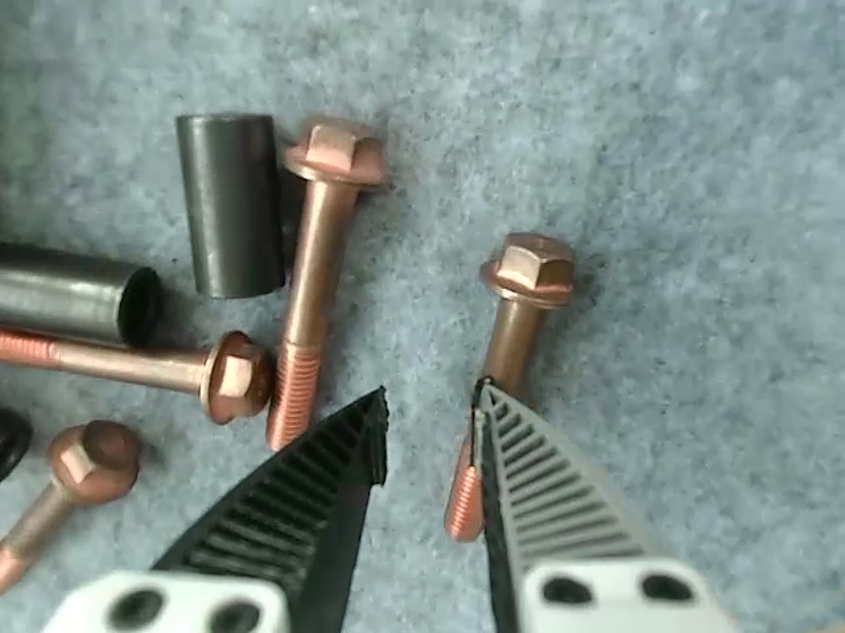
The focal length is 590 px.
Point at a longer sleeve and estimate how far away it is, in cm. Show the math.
Position in the image: (69, 292)
Edge pixels: (68, 337), (82, 254)
Span in pixels = sqrt((82 - 68)^2 + (337 - 254)^2) = 84 px
Actual span: about 1.8 cm
Depth = focal length * actual span / span in pixels = 590 * 1.8 / 84 = 12.6 cm
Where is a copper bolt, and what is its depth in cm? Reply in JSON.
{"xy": [519, 330], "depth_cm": 12.1}
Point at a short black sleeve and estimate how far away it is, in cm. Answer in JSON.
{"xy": [230, 202], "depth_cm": 11.2}
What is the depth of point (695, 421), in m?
0.134
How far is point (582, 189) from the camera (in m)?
0.120
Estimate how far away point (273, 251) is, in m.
0.119
